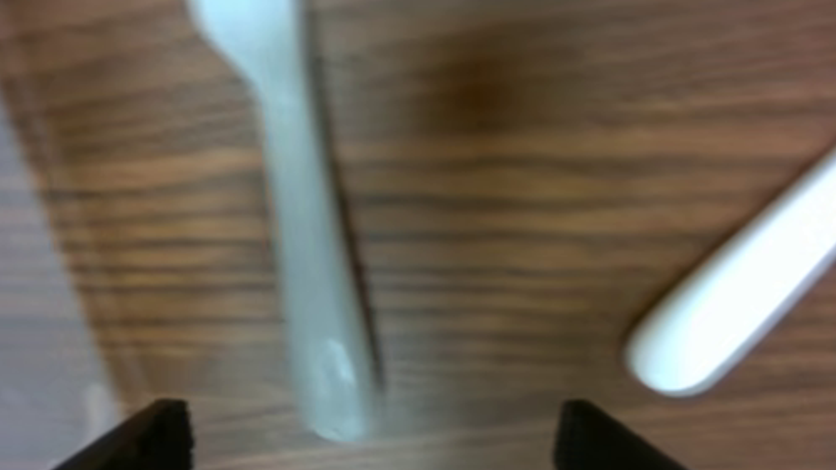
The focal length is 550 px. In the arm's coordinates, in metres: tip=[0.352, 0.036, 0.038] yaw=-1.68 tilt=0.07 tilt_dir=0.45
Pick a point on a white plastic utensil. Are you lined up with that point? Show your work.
White plastic utensil: pixel (736, 294)
Going straight down, the gripper lands at: (371, 302)
Gap right in the picture ≈ 0.087 m
Gap up in the picture ≈ 0.006 m
Picture right, in the arm's axes = (cos(yaw), sin(yaw)) = (cos(-1.68), sin(-1.68)) = (-0.109, -0.994)
Picture up, in the arm's axes = (-sin(yaw), cos(yaw)) = (0.994, -0.109)
Move = gap right × picture right + gap up × picture up = 0.087 × (-0.109, -0.994) + 0.006 × (0.994, -0.109) = (-0.004, -0.087) m
Goal = tip + move = (0.352, 0.036) + (-0.004, -0.087) = (0.348, -0.051) m
Distance to move = √((-0.004)² + (-0.087)²) = 0.087 m
Lined up (within 0.02 m)? 0.087 ≥ 0.02, so no
